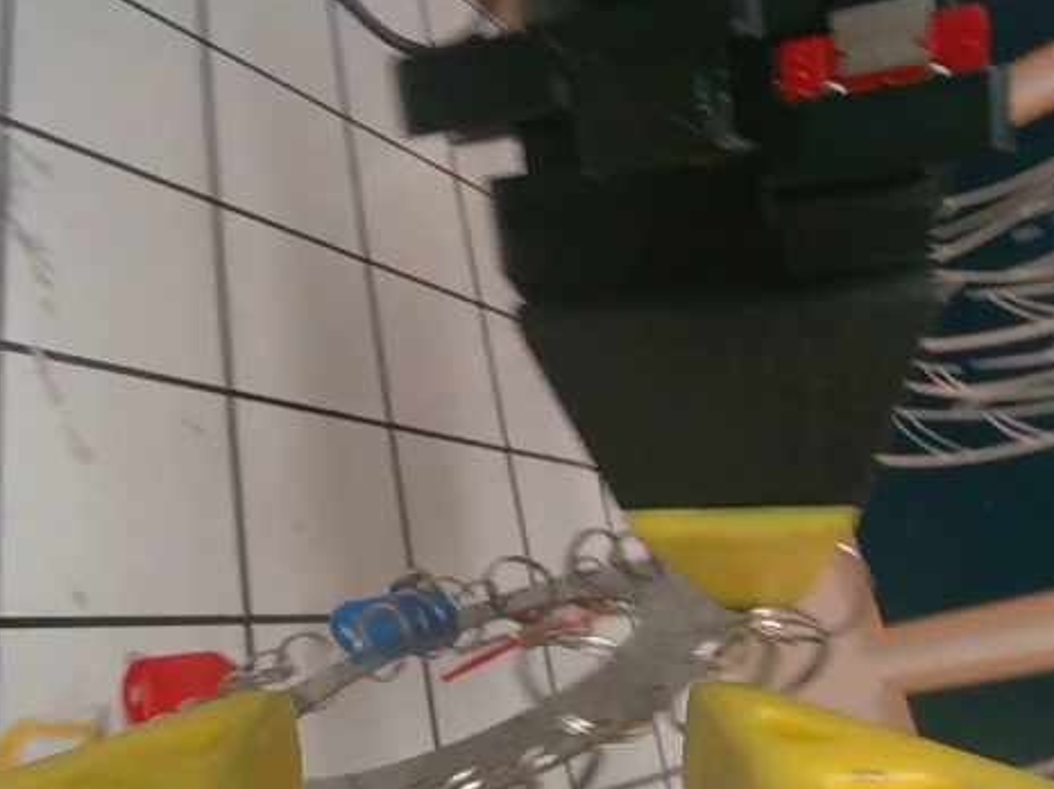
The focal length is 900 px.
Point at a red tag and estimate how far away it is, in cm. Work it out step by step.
Pixel: (162, 685)
Endpoints: (124, 692), (225, 679)
Size in the image = sqrt((225 - 124)^2 + (692 - 679)^2) = 102 px
True size: about 3.9 cm
Distance = focal length * true size / size in the image = 900 * 3.9 / 102 = 34.4 cm
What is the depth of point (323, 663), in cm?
38.0
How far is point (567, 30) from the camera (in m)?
0.10
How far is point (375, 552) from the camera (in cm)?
42.8
